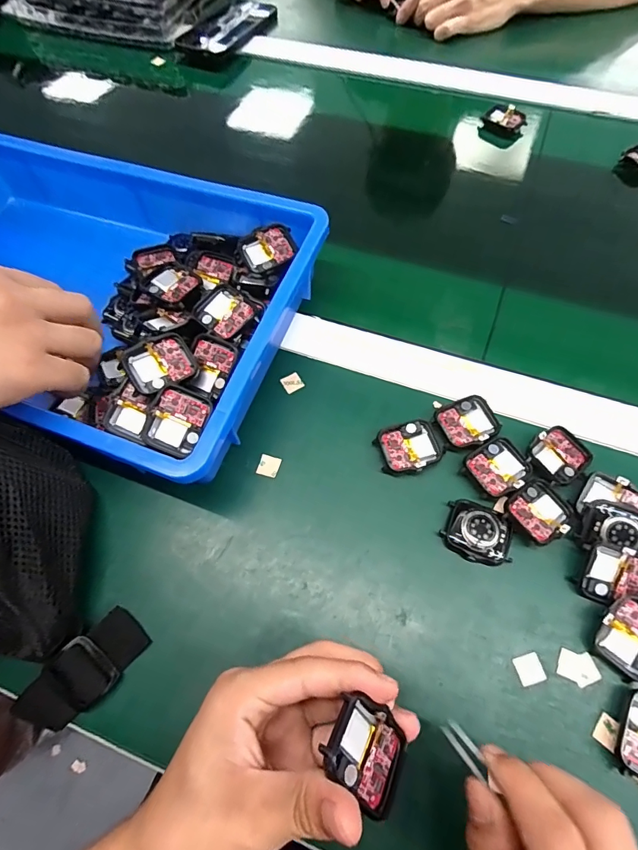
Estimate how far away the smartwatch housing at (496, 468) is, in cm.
30.9
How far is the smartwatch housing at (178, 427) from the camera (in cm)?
27.6
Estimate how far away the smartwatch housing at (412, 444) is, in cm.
32.0
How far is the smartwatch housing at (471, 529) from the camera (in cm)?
29.2
